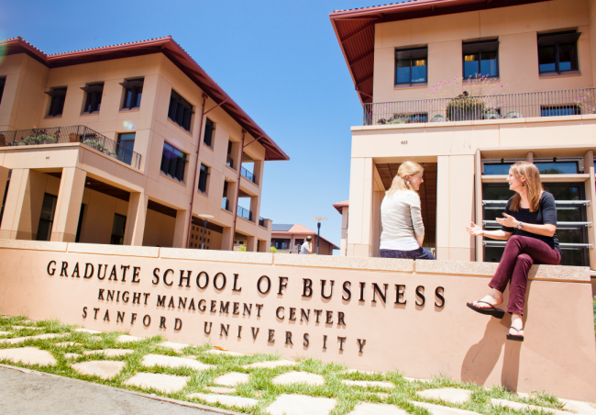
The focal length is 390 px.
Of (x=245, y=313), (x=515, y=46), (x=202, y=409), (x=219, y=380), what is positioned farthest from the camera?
(x=515, y=46)

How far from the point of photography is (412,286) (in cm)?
468

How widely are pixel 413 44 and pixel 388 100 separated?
266cm

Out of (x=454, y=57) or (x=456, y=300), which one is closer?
(x=456, y=300)

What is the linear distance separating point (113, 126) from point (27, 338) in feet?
52.4

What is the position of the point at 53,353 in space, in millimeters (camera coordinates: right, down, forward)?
(-2674, 1590, 4312)

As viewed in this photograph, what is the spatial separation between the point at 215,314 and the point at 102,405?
2622 mm

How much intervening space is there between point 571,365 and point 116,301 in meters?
5.99

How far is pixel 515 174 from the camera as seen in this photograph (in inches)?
169

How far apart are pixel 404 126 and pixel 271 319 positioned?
10417 mm

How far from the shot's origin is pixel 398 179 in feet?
16.4

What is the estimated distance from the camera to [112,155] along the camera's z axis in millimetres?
17125

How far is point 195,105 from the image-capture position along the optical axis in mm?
22359

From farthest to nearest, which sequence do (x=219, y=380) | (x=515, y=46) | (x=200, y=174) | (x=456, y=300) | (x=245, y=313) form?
(x=200, y=174) → (x=515, y=46) → (x=245, y=313) → (x=456, y=300) → (x=219, y=380)

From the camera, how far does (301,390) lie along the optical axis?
11.3ft

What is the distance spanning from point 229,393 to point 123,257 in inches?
151

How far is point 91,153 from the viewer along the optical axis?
607 inches

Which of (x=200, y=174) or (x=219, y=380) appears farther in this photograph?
(x=200, y=174)

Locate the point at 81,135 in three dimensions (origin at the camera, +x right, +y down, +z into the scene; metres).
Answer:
(-10.24, -3.40, 18.61)

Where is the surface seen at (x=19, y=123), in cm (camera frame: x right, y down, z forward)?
(-1378, -415, 1952)

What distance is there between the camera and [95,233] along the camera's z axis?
65.2 ft

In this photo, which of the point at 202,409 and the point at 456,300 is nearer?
the point at 202,409

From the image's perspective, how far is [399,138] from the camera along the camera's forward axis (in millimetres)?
13820
